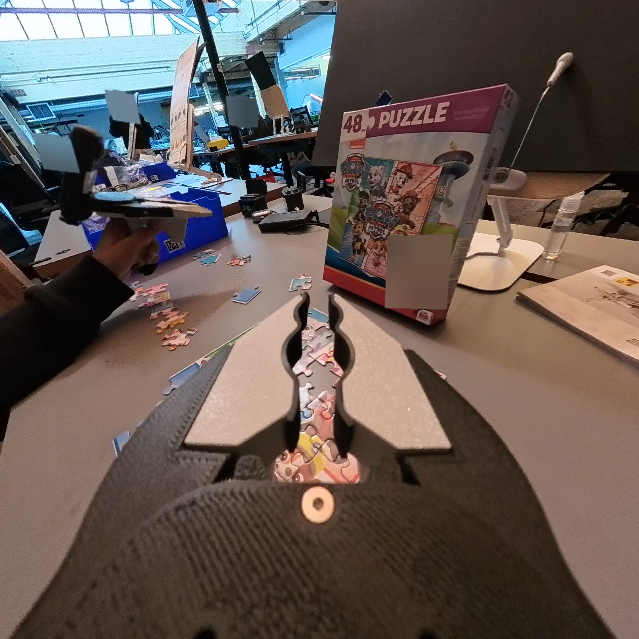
Is the booklet near (587, 304) nearer than 140 millimeters to the camera or not? Reply YES or NO.

NO.

depth from camera for the upright puzzle box near (415, 207)
Report lengths in millimeters. Leave out the unit.

280

Along the viewing direction, how far away is the spot at pixel (59, 7) (millimeters)? Leave out the unit.

4471

Would you say the spot at pixel (338, 67) sits under 600 millimeters away from the camera? Reply YES or NO.

YES.

depth check: the spot at pixel (92, 134) vs the spot at pixel (621, 570), which is farther

spot at pixel (92, 134)

